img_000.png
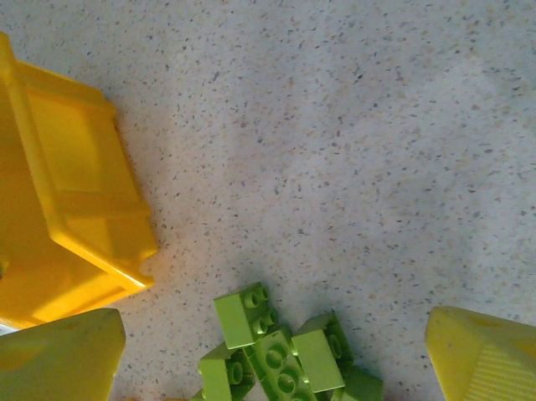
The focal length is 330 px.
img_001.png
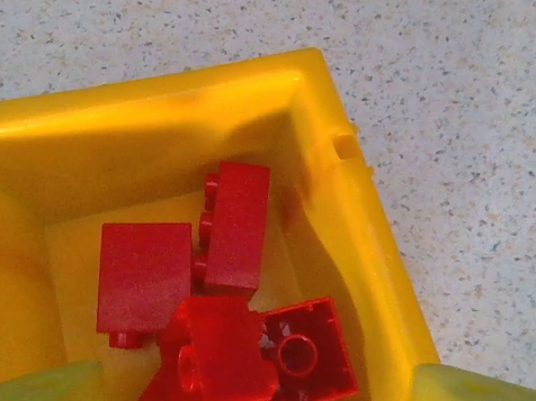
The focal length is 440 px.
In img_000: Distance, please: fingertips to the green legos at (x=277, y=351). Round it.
0.13 m.
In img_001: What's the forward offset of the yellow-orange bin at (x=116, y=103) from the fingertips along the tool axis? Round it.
0.06 m.
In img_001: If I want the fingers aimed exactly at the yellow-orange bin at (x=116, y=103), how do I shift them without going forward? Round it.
Left: 0.04 m, up: 0.05 m.
